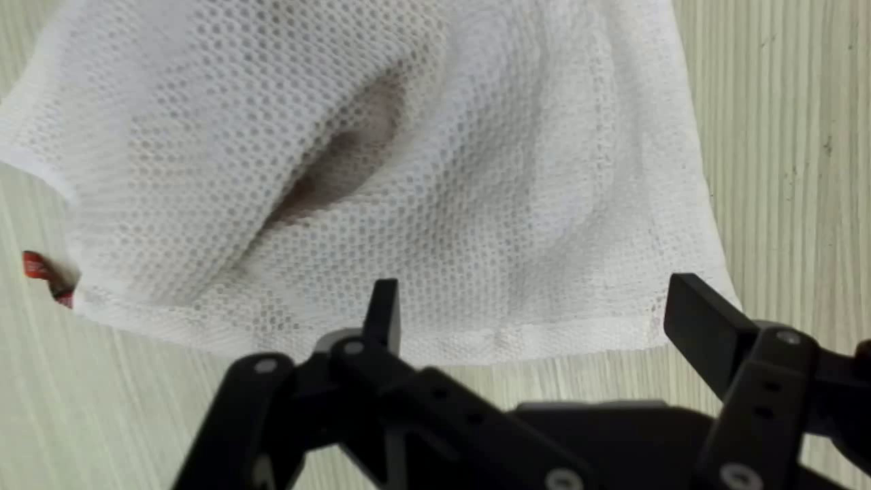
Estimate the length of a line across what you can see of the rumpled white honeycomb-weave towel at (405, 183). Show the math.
True size ≈ 32.9 cm
Opposite edges: (46, 183), (705, 183)
Apparent size = 705 - 46 = 659 px
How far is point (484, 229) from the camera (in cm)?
23.6
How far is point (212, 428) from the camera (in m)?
0.09
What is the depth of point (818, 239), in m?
0.27
